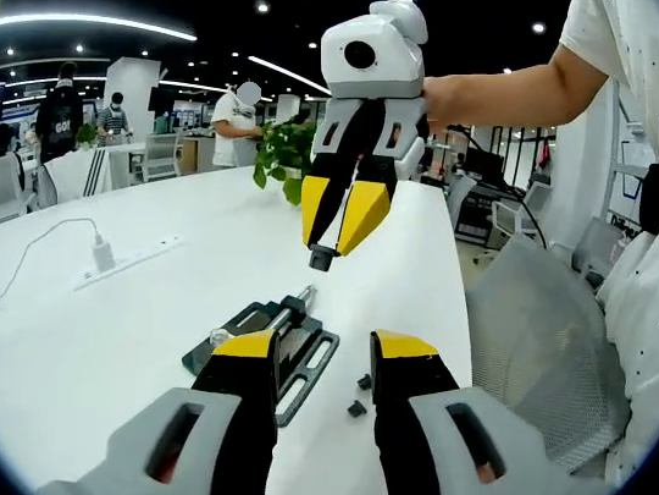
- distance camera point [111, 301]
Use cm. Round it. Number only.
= 29
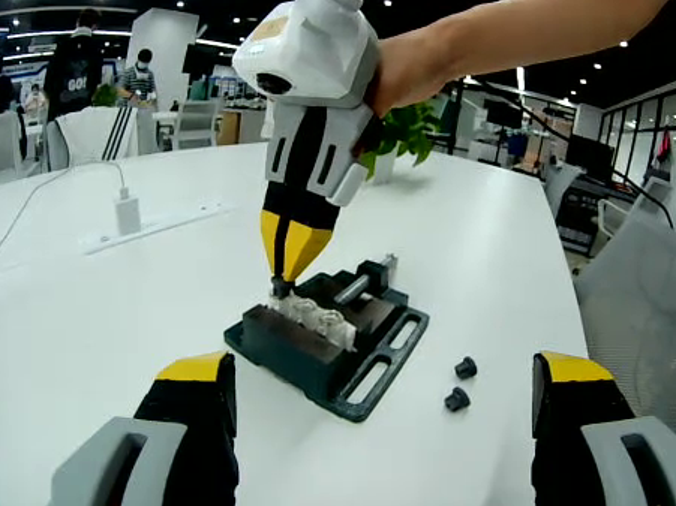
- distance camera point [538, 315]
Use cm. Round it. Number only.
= 34
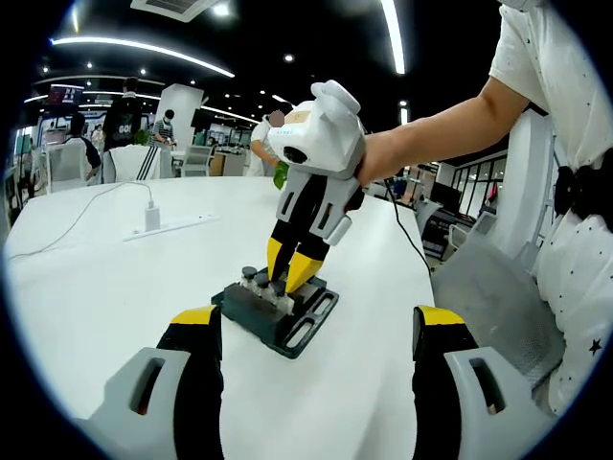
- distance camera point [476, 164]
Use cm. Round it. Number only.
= 425
